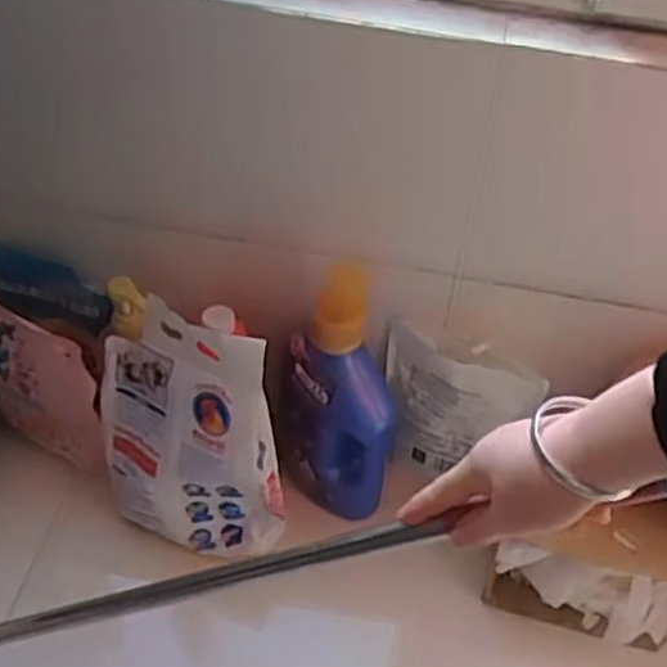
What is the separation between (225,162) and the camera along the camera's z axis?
0.911 meters

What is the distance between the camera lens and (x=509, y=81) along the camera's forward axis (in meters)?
0.779

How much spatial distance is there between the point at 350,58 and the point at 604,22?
0.757 ft

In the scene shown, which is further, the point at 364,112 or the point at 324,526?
the point at 324,526

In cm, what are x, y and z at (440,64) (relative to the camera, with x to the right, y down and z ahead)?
(9.8, -24.6, 78.5)

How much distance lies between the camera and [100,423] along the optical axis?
38.46 inches

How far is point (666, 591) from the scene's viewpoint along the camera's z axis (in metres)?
0.897

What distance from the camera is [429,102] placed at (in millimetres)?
821

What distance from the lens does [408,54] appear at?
0.782 metres

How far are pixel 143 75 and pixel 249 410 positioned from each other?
347 mm

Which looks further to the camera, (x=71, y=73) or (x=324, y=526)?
(x=324, y=526)

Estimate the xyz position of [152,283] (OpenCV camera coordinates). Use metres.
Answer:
(-0.208, -0.058, 0.997)

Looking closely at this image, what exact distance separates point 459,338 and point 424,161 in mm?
205

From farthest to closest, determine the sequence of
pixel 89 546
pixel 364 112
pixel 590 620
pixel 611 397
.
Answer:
pixel 89 546 → pixel 590 620 → pixel 364 112 → pixel 611 397

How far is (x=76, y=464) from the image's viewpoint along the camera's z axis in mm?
1047

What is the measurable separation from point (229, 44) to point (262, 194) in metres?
0.171

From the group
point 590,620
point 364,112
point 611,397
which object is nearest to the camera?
point 611,397

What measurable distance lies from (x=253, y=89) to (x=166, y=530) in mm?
494

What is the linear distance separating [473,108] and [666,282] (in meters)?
0.285

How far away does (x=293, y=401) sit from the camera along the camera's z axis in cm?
98.8

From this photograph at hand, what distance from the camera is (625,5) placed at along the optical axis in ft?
2.440

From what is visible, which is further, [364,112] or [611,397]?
[364,112]

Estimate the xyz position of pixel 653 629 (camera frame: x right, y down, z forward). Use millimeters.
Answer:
(340, 314, 905)
